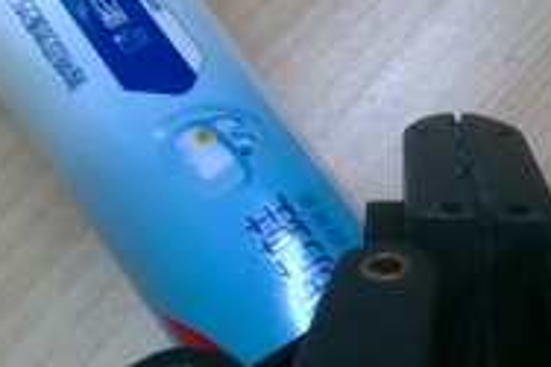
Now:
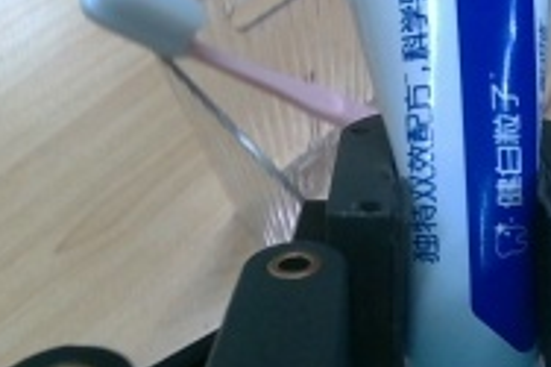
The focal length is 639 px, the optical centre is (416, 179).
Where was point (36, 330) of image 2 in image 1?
out of view
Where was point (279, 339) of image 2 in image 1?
on the gripper
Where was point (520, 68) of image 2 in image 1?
moved
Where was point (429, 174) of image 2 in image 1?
moved
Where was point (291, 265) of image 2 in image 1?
on the gripper
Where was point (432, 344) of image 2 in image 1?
moved
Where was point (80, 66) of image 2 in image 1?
out of view
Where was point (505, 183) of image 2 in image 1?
moved
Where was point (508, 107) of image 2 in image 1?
moved
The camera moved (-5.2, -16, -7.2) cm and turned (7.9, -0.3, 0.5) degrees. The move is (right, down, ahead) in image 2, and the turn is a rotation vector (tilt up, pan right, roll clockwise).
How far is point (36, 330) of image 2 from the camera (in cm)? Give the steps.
In image 1: out of view, so can't triangulate
Depth ~ 24.7 cm
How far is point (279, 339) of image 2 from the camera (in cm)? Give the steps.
In image 1: it moves with the camera, so can't triangulate
Depth ~ 6.4 cm
